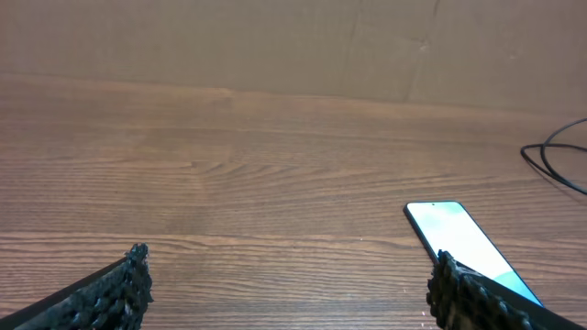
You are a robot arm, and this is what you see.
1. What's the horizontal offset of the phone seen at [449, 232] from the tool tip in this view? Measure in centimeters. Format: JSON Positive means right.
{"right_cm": 17.4}
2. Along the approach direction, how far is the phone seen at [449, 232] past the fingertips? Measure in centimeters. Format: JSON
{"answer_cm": 19.3}
